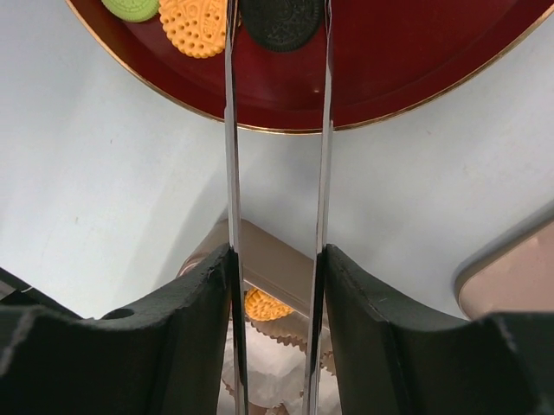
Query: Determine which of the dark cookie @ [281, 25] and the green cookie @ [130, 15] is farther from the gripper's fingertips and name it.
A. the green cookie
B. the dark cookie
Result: A
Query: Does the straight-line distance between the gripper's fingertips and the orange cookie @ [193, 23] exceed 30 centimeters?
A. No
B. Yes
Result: A
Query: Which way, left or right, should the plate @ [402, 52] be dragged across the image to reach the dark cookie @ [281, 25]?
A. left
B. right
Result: A
